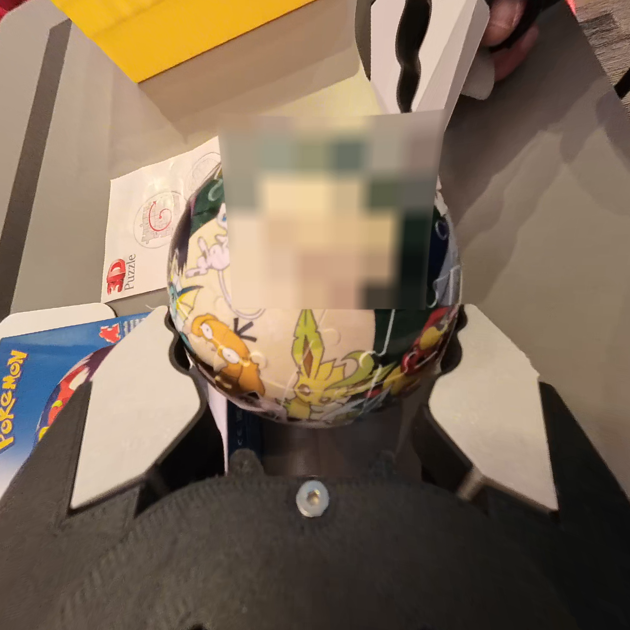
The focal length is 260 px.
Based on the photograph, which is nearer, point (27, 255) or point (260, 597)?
point (260, 597)

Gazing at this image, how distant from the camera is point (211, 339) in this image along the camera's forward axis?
0.273 feet

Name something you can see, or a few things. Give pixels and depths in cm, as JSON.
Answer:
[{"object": "yellow box", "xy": [204, 44], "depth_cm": 29.8}]

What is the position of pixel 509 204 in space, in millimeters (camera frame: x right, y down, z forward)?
(136, -77, 184)

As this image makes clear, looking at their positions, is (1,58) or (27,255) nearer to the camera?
(27,255)

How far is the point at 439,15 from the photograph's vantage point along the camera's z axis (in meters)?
0.12

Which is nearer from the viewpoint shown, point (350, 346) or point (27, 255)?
point (350, 346)

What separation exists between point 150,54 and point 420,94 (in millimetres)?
345

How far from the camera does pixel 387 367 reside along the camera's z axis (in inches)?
3.26

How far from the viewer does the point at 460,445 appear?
61mm

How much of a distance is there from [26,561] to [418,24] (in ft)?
0.81

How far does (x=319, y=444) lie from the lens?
18.0cm

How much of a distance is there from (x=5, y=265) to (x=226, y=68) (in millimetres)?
343

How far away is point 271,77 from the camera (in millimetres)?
271

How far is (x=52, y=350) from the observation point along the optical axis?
190 mm

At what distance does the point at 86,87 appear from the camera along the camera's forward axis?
1.167ft

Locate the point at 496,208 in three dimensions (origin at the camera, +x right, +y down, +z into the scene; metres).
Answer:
(0.128, -0.075, 0.186)

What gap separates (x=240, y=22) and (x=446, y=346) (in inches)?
15.67
